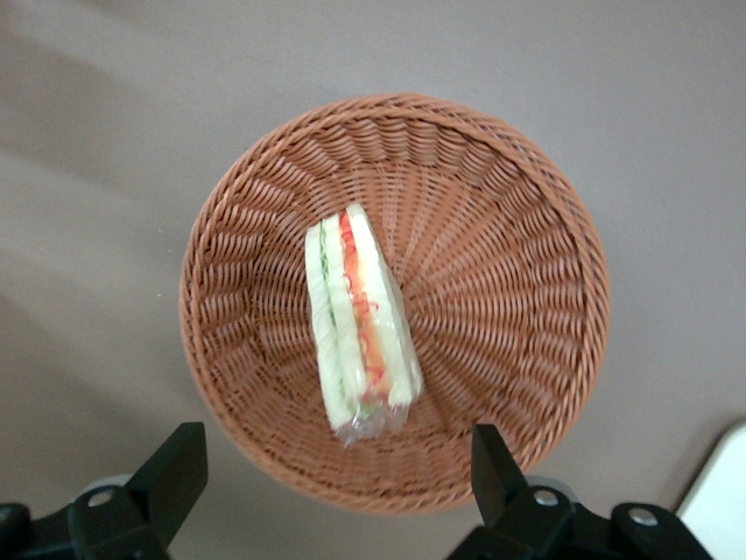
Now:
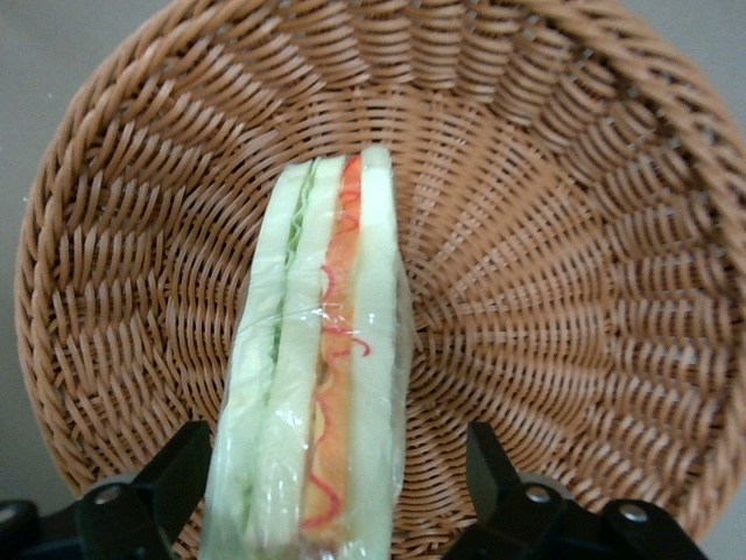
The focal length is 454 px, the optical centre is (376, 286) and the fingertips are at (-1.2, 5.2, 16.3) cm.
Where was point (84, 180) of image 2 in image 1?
[205, 270]
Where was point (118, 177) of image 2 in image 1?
[220, 264]
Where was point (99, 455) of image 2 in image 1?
[250, 425]
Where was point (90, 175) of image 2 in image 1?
[207, 267]
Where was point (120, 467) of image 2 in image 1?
[263, 430]
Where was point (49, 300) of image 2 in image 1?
[202, 341]
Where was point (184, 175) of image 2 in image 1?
[251, 251]
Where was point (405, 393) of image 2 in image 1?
[403, 324]
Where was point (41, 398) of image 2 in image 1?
[211, 398]
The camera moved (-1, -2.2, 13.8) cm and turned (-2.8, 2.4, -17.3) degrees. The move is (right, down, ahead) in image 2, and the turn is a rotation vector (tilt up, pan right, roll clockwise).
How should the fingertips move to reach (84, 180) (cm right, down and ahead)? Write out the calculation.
Match in image 1: (205, 270)
Lens distortion: small
Corrected for the turn = (205, 270) rotated by (2.8, -2.4, 17.3) degrees = (198, 193)
Parallax in x = 198 − 84 = 114 px
Pixels from centre = 198 − 376 = -178 px
Depth = (focal length × move right − pixels from centre × move ahead) ÷ parallax = (454 × (-1) − (-178) × 13.8) ÷ 114 = (-454 − (-2456.4)) ÷ 114 = 2002.4 ÷ 114 = 17.6 cm
Right of the camera = (x − centre x) × depth ÷ focal length = (84 − 376) × 17.6 ÷ 454 = -11.3 cm
Down from the camera = (y − centre y) × depth ÷ focal length = (180 − 286) × 17.6 ÷ 454 = -4.1 cm
From the fingertips = (right, down, depth) − fingertips = (-11.3, -4.1, 17.6) − (-1.2, 5.2, 16.3) = (-10.1, -9.3, 1.3) cm
Would closing now pinch that exact spot? no
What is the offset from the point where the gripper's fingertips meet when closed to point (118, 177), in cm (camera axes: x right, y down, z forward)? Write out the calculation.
Match in image 1: (220, 264)
Lens distortion: small
Corrected for the turn = (220, 264) rotated by (2.8, -2.4, 17.3) degrees = (215, 192)
Parallax in x = 215 − 118 = 97 px
Pixels from centre = 215 − 376 = -161 px
Depth = (focal length × move right − pixels from centre × move ahead) ÷ parallax = (454 × (-1) − (-161) × 13.8) ÷ 97 = (-454 − (-2221.8)) ÷ 97 = 1767.8 ÷ 97 = 18.2 cm
Right of the camera = (x − centre x) × depth ÷ focal length = (118 − 376) × 18.2 ÷ 454 = -10.3 cm
Down from the camera = (y − centre y) × depth ÷ focal length = (177 − 286) × 18.2 ÷ 454 = -4.4 cm
From the fingertips = (right, down, depth) − fingertips = (-10.3, -4.4, 18.2) − (-1.2, 5.2, 16.3) = (-9.1, -9.6, 1.9) cm
Would closing now pinch that exact spot? no
